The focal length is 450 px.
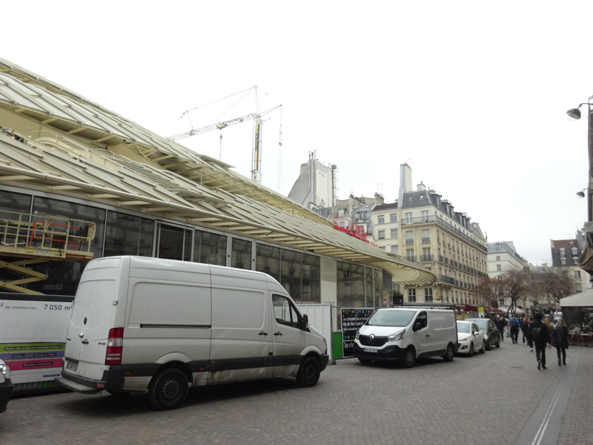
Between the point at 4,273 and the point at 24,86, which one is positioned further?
the point at 24,86

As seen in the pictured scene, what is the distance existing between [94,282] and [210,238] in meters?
8.04

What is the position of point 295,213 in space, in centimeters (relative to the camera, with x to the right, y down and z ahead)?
(-7, -55, 2897)

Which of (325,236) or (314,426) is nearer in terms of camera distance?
(314,426)

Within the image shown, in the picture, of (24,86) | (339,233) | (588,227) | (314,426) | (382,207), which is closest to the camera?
(314,426)

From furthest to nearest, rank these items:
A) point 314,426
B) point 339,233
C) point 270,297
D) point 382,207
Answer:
point 382,207, point 339,233, point 270,297, point 314,426

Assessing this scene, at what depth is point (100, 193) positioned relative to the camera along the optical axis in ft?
38.4

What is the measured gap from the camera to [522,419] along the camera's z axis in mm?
7539

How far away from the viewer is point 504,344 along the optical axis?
27828 millimetres

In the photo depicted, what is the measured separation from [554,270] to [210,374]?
8256cm

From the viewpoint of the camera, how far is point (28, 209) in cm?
1091

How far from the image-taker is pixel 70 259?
11.4m

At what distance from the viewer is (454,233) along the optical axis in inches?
2712

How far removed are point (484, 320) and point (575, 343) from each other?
9.44 meters

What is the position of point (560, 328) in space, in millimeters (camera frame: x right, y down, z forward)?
(9308, 3721, 15711)

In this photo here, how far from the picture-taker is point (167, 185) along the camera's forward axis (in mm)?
14961

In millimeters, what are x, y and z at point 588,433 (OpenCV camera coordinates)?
(4391, 3175, 6715)

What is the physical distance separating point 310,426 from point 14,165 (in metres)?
8.39

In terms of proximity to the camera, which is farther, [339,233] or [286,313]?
[339,233]

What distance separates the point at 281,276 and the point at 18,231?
1028 cm

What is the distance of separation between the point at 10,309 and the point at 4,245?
2284 millimetres

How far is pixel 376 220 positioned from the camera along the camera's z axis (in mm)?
67312

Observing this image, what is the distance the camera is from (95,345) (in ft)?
23.2
